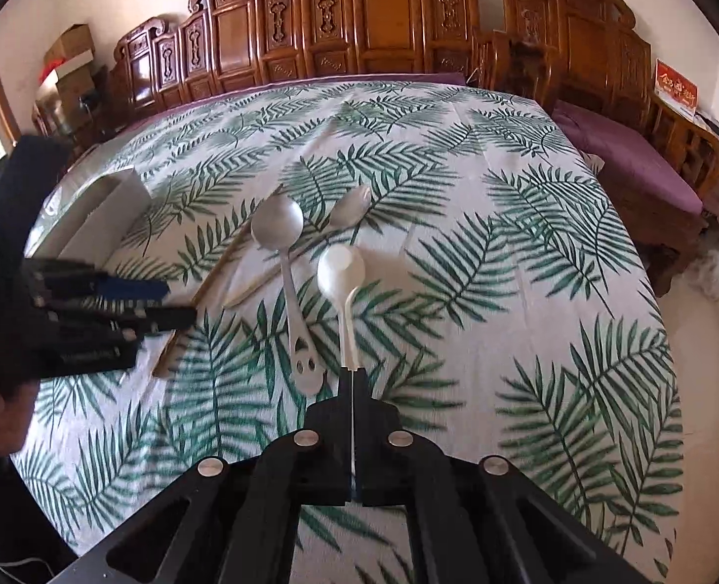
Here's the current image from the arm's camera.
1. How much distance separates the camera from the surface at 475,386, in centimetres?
Around 15.1 centimetres
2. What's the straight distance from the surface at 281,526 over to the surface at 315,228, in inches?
Around 8.4 inches
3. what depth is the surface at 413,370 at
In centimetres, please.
Around 16.0 centimetres
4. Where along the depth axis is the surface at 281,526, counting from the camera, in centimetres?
Around 4.9 centimetres
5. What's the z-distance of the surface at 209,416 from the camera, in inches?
Around 5.9 inches
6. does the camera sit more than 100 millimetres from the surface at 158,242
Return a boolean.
True
